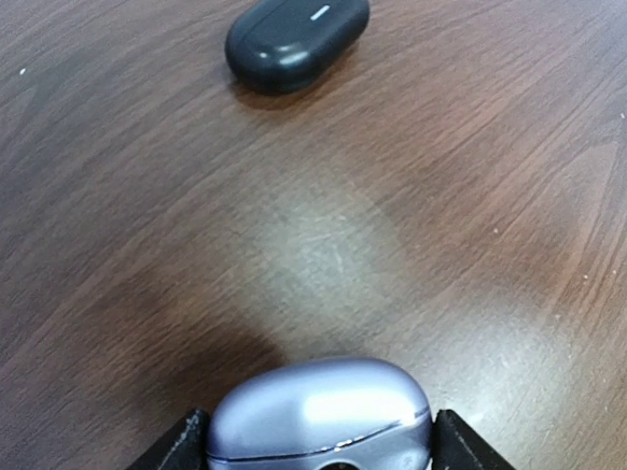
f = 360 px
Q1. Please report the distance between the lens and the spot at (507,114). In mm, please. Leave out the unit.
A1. 141

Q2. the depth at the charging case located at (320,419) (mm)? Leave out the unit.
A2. 75

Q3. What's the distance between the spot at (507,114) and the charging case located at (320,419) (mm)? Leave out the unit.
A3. 145

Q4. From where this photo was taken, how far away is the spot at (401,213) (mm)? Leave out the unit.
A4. 123

